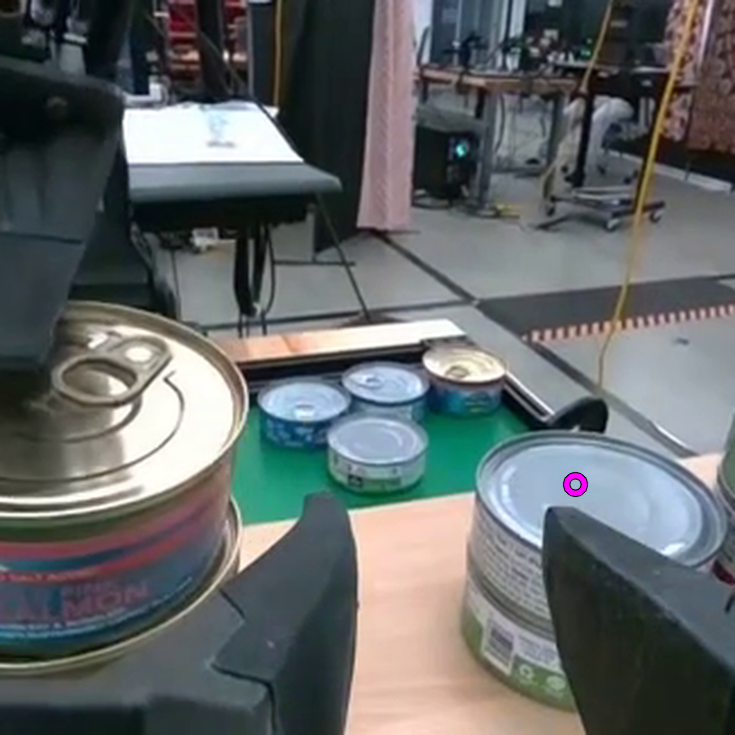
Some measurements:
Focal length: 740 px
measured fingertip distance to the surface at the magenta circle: 16 cm.
